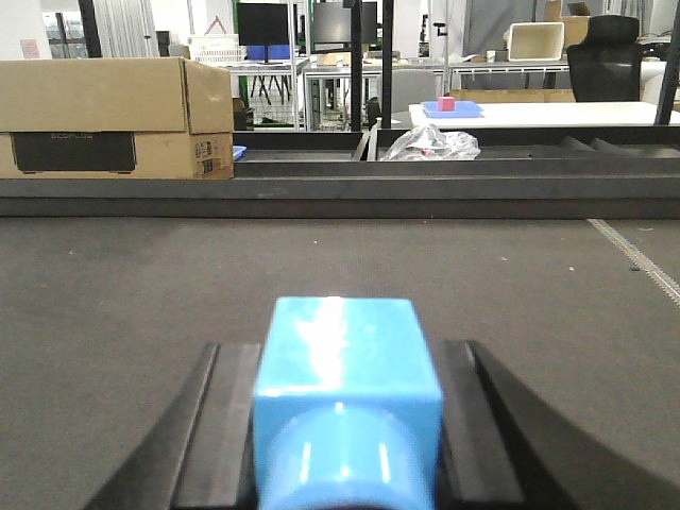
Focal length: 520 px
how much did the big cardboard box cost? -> there's no way to tell what it cost from this photo.
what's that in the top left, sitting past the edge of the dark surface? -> a brown cardboard box
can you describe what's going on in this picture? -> a gripper is holding a shiny light blue object up close, over a wide dark grey surface. behind it there's a cluttered workspace with cardboard boxes, monitors, a white table and some shelving or desks.
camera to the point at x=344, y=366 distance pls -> 8.9 cm
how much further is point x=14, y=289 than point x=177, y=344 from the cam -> 13.9 cm
